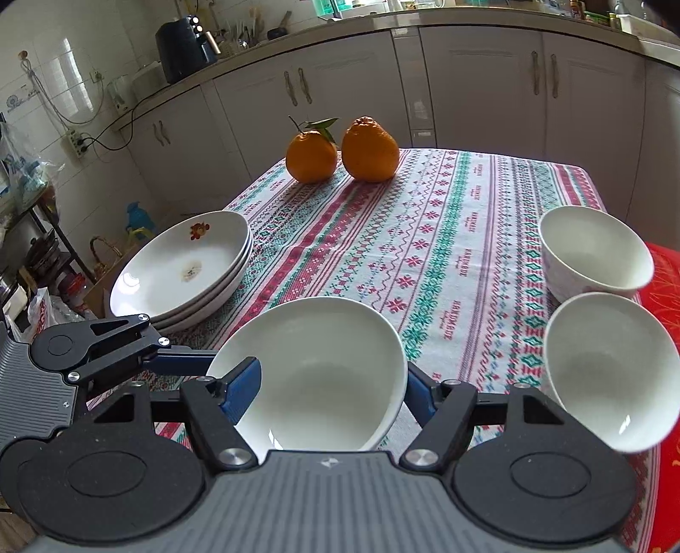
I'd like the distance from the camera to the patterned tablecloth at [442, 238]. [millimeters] About 310 mm from the camera.
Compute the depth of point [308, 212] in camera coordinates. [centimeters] Around 40.7 cm.
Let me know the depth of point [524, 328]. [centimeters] About 21.1 cm.
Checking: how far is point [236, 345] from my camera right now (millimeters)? Somewhere near 166 mm.
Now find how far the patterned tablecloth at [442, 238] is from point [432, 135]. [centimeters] Close to 80.9 cm.
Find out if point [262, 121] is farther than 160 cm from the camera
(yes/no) No
